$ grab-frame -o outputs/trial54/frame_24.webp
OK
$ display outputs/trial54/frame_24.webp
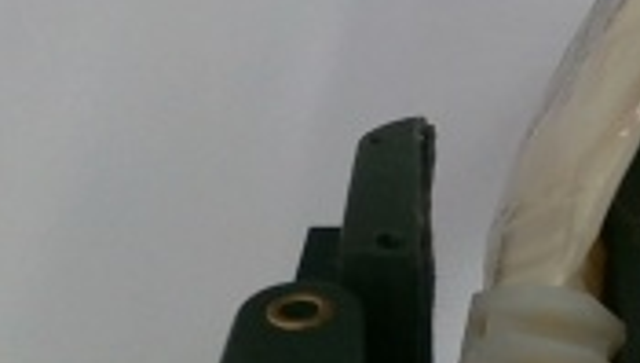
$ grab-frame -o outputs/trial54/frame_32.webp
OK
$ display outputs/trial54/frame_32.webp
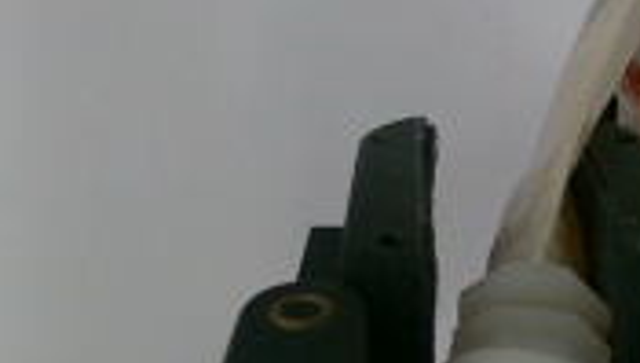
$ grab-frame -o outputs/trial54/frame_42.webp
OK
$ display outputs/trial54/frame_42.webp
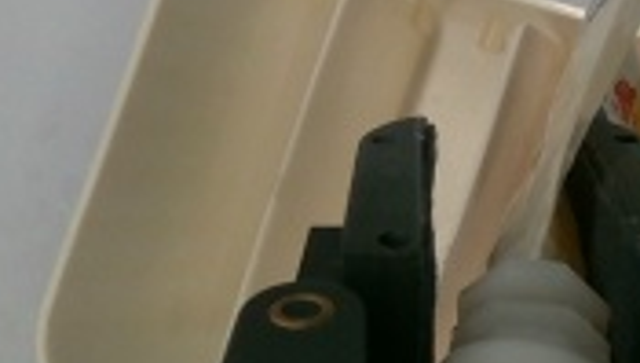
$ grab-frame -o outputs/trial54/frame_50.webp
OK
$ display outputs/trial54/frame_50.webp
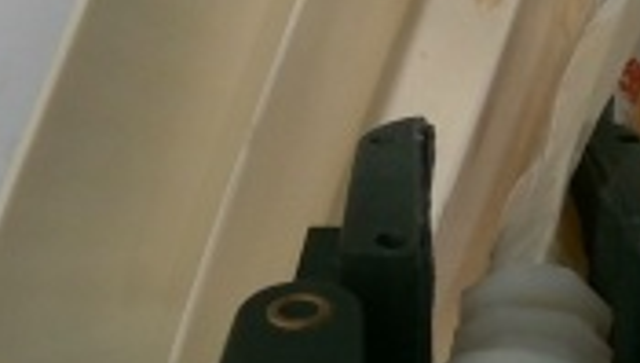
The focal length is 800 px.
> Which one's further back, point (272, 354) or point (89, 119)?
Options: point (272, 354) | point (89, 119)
point (89, 119)
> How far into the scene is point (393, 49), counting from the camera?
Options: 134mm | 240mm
240mm
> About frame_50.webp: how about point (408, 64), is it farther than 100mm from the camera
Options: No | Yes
Yes
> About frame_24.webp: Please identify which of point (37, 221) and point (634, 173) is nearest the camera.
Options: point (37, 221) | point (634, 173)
point (634, 173)
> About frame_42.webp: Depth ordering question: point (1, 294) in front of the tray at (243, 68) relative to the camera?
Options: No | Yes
No
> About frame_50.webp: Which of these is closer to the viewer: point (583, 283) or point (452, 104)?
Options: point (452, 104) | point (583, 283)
point (583, 283)
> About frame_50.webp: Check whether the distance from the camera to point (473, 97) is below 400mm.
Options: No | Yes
Yes
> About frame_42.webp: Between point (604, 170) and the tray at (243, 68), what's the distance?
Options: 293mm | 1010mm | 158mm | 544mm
158mm
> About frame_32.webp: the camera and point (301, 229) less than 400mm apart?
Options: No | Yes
Yes
